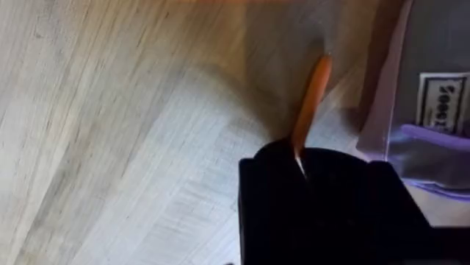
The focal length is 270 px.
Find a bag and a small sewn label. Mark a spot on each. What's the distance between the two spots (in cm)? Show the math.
Bag: at (415, 133), depth ~ 15.4 cm
Small sewn label: at (443, 94), depth ~ 14.1 cm
Difference across the image ~ 2.1 cm
Depth difference = 15.4 - 14.1 = 1.3 cm
Distance = sqrt(difference across the image**2 + depth difference**2) = sqrt(2.1**2 + 1.3**2) = 2.5 cm
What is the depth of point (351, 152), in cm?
21.2
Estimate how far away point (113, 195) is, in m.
0.227
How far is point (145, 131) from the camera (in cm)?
20.0
